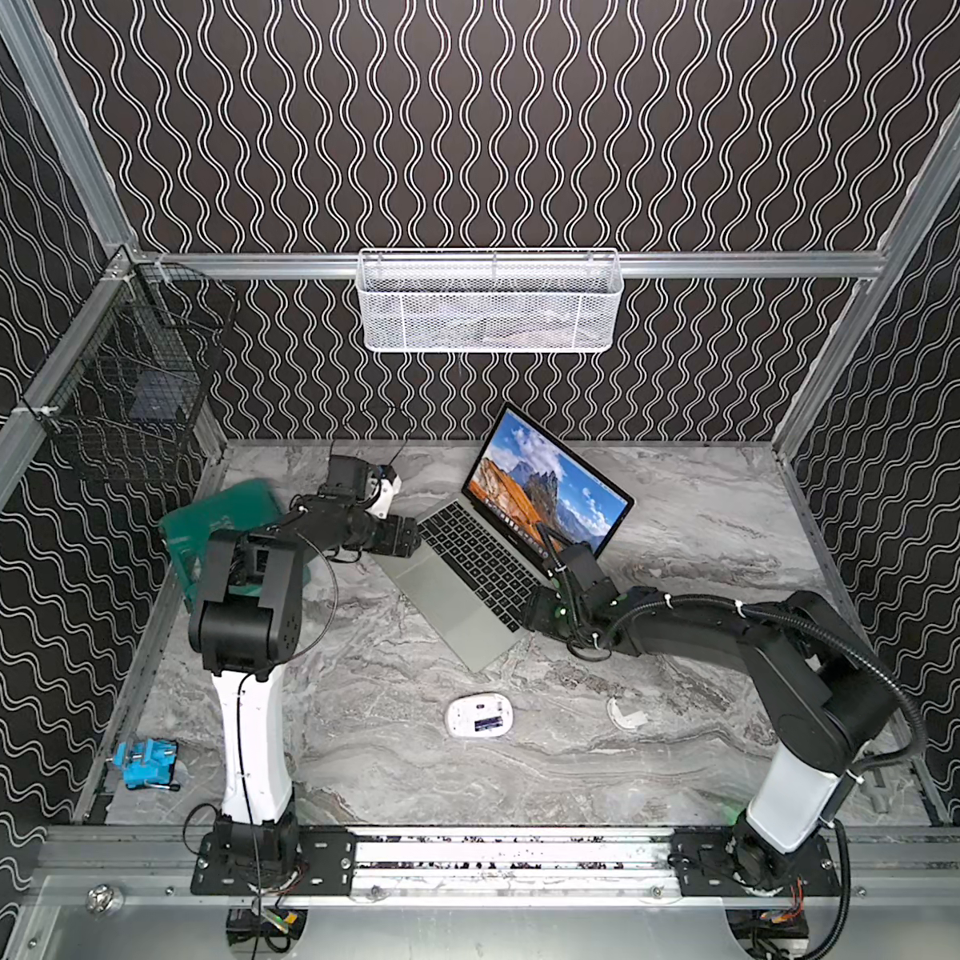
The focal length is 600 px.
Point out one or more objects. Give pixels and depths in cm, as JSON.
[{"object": "black wire basket", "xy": [142, 374], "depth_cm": 100.4}, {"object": "white wire mesh basket", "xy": [430, 300], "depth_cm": 104.0}, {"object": "aluminium base rail", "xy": [378, 866], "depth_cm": 76.8}]
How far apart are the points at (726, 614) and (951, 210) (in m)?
0.726
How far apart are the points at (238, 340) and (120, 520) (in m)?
0.376
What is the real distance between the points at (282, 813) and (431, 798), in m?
0.222
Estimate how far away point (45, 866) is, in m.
0.771
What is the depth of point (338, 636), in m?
0.964
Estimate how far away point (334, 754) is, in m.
0.852
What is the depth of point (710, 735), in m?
0.867
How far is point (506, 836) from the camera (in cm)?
78.8
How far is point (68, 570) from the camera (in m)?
0.810
